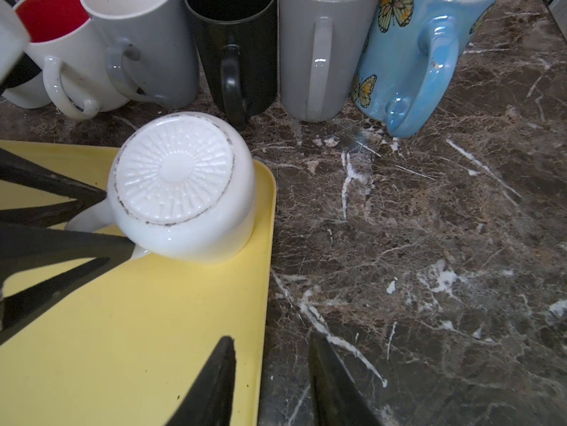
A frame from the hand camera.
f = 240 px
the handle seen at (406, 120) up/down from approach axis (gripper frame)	61 millimetres up.
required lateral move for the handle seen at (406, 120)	Right.
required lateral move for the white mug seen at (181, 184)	Left.
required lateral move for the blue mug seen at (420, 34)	Right.
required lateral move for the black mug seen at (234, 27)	Left.
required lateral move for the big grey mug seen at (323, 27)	Right.
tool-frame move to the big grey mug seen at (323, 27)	39 millimetres to the right, 121 millimetres up, 146 millimetres forward.
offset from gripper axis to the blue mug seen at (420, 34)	113 millimetres to the right, 118 millimetres up.
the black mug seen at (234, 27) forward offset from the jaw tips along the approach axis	167 millimetres.
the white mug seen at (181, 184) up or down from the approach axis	Up.
